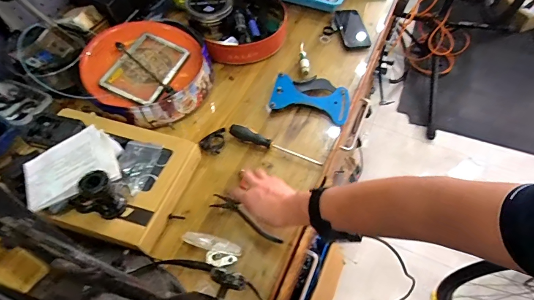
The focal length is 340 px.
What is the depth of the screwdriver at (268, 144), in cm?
75.7
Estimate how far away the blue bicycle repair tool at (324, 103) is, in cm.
83.3
